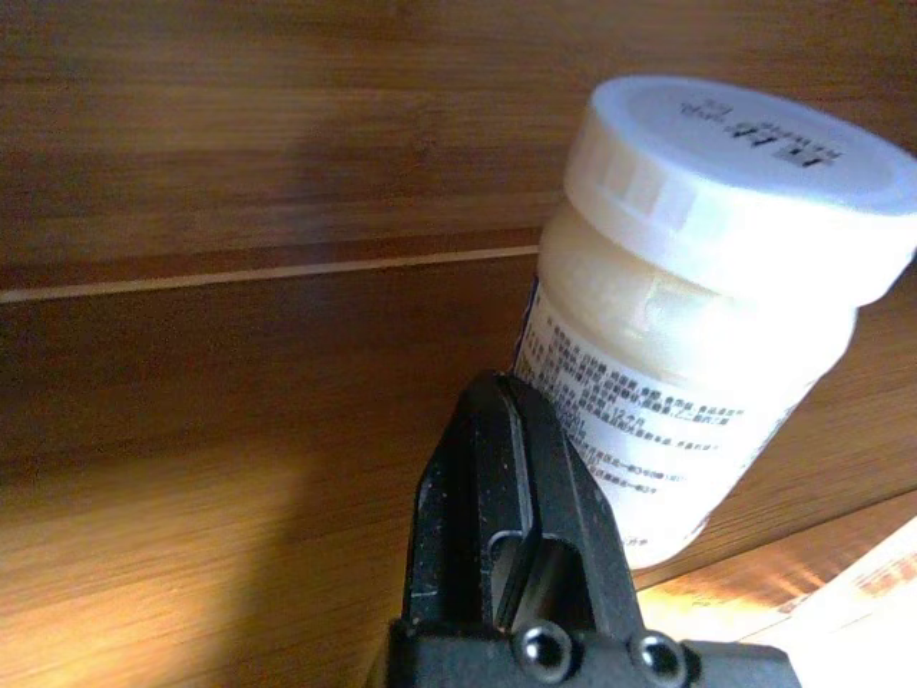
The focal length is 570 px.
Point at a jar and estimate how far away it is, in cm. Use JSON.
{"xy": [721, 235], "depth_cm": 7.2}
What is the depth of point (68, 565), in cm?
12.2
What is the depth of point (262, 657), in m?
0.114
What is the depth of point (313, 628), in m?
0.119
